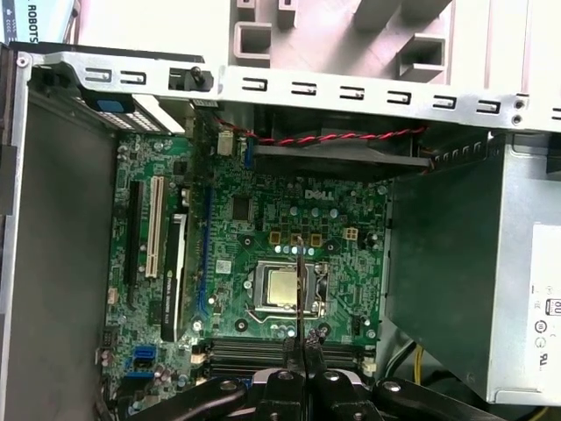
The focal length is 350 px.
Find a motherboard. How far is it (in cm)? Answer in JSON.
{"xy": [209, 234], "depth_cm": 30.3}
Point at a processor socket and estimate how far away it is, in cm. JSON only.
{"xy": [275, 280], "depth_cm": 30.6}
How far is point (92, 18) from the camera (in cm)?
31.4
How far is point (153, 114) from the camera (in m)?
0.244
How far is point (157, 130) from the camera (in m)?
0.290
